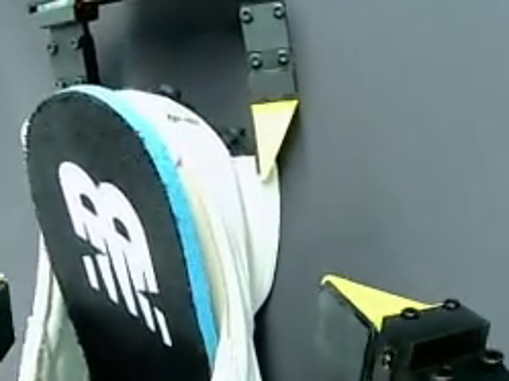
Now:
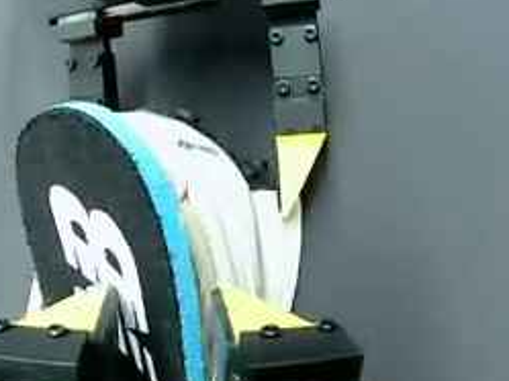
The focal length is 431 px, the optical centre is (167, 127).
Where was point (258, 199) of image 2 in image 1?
[239, 165]
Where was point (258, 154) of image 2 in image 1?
[235, 123]
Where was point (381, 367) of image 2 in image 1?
hidden
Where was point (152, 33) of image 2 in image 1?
[126, 14]
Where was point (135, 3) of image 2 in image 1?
out of view
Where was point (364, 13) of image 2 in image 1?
out of view
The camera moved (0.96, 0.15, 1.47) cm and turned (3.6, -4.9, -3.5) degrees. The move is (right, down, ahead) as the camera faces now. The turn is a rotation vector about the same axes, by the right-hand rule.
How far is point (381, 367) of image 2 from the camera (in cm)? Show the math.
Same point in image 1: hidden, so can't triangulate
Depth: about 15.1 cm
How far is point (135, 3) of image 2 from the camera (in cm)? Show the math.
Same point in image 1: out of view, so can't triangulate
Depth: about 18.6 cm
